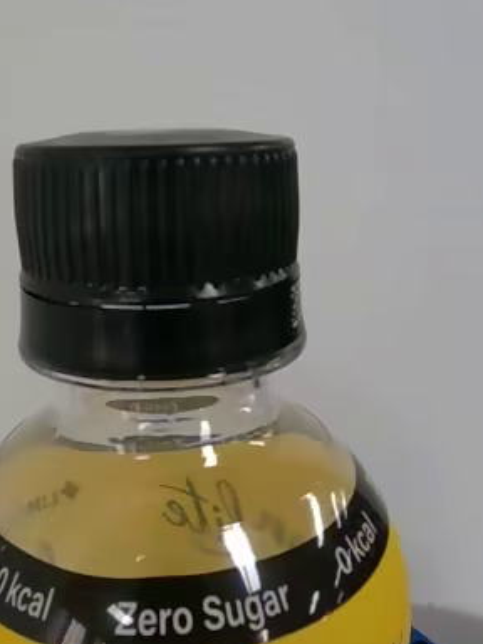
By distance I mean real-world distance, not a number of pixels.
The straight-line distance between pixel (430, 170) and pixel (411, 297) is 67mm.
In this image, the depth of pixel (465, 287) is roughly 401mm.
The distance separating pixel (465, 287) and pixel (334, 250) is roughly 107mm.
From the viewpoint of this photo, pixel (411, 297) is 377mm away.
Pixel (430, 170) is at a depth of 357mm.
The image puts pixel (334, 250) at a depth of 338mm.
